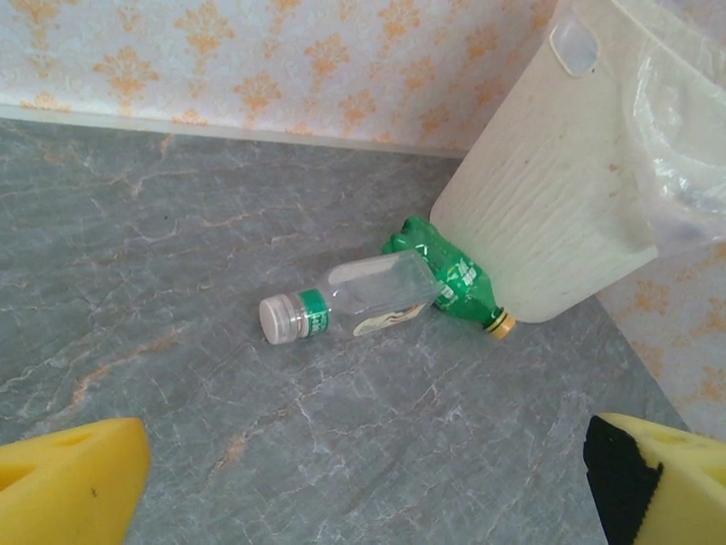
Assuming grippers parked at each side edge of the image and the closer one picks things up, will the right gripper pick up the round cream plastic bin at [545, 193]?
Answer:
yes
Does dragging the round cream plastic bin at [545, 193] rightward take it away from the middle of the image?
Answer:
yes
